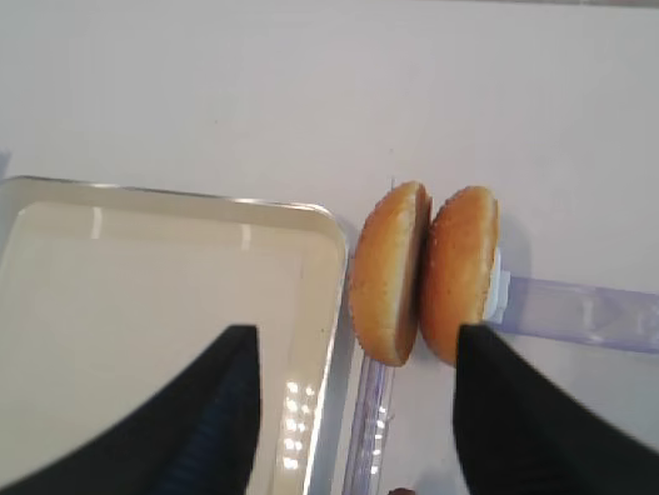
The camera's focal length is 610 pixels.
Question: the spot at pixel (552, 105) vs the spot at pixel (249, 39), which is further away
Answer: The spot at pixel (249, 39).

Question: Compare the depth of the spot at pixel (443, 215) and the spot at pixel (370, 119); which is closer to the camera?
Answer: The spot at pixel (443, 215).

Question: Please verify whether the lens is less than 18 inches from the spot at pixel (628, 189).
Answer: Yes.

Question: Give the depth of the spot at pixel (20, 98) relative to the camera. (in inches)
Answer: ~18.1 inches.

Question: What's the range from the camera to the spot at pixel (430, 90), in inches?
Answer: ~15.7 inches.

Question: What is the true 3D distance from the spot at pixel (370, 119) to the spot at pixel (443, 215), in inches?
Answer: ~5.2 inches.

